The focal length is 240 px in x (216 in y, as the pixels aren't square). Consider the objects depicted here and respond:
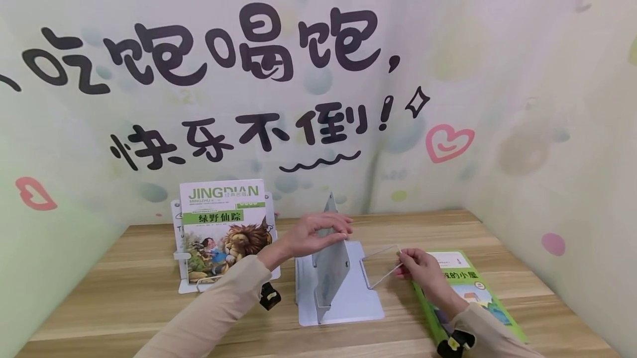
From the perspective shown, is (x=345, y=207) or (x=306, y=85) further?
(x=345, y=207)

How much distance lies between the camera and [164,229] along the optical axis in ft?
2.146

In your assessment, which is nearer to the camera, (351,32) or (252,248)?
(351,32)

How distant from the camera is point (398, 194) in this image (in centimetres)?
69.9

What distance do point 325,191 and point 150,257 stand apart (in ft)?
1.503

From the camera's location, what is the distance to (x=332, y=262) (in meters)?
0.430

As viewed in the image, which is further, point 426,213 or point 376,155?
point 426,213

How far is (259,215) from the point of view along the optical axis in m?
0.510

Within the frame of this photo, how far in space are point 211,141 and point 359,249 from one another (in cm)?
45.0

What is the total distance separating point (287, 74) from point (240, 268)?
385mm

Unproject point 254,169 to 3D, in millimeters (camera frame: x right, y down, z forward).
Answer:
(-159, -26, 581)

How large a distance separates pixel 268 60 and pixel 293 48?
0.171 ft

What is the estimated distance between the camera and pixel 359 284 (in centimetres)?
51.0

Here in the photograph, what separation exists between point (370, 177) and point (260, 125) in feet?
1.067

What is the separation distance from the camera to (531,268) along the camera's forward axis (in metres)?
0.550

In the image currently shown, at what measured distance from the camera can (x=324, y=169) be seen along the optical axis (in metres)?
0.600

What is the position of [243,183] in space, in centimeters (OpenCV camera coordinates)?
(-16.2, 1.1, 50.5)

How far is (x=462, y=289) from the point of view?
49.8 centimetres

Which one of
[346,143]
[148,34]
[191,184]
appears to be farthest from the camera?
[346,143]

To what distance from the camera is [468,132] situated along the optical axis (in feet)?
1.973

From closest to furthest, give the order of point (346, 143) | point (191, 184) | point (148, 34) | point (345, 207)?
point (148, 34) < point (191, 184) < point (346, 143) < point (345, 207)

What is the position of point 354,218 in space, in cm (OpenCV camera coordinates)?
(10.8, 13.2, 72.3)

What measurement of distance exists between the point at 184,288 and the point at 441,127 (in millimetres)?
707
